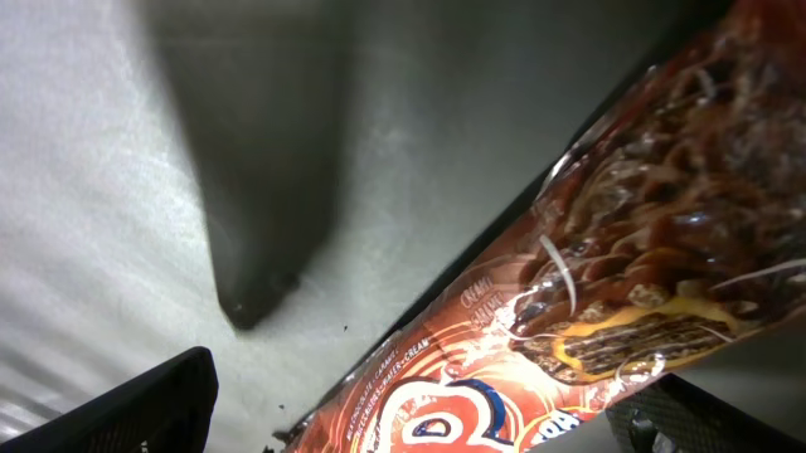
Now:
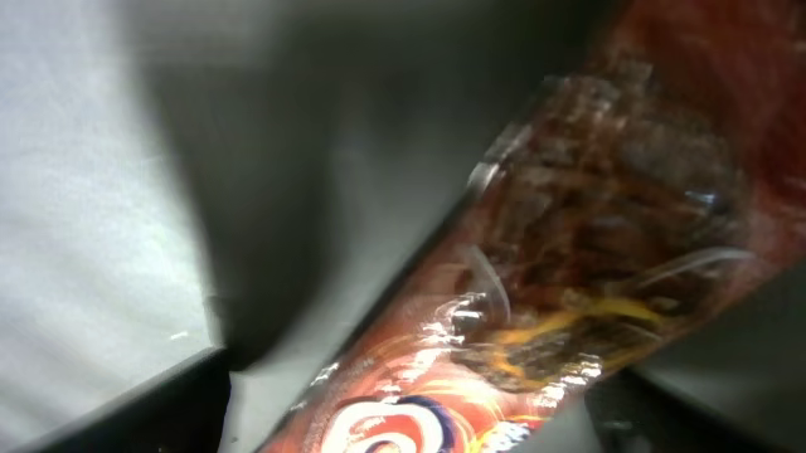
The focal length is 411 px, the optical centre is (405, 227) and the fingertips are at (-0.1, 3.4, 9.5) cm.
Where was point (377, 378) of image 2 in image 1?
[432, 359]
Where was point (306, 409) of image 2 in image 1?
[357, 383]
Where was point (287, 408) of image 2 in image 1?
[337, 380]
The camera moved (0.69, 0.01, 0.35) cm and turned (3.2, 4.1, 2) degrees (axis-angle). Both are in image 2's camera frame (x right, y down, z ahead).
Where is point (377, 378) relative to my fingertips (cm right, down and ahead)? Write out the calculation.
In image 1: (432, 359)
Lens distortion: small
Corrected for the turn = (432, 359) rotated by (-3.2, -4.1, -2) degrees = (408, 384)
Disparity in x = 408 - 377 = 31 px
Pixels from centre = 408 - 405 = 3 px
Depth = (focal length * move right - pixels from centre * move ahead) / disparity = (411 * 0.69 - 3 * 0.35) / 31 = (283.59 - 1.05) / 31 = 282.54 / 31 = 9.1 cm
Right of the camera = (x - centre x) * depth / focal length = (377 - 405) * 9.1 / 411 = -0.6 cm
Down from the camera = (y - centre y) * depth / focal length = (378 - 227) * 9.1 / 411 = 3.3 cm
From the fingertips = (right, down, depth) - fingertips = (-0.6, 3.3, 9.1) - (-0.1, 3.4, 9.5) = (-0.5, -0.1, -0.4) cm
Between the fingers? yes
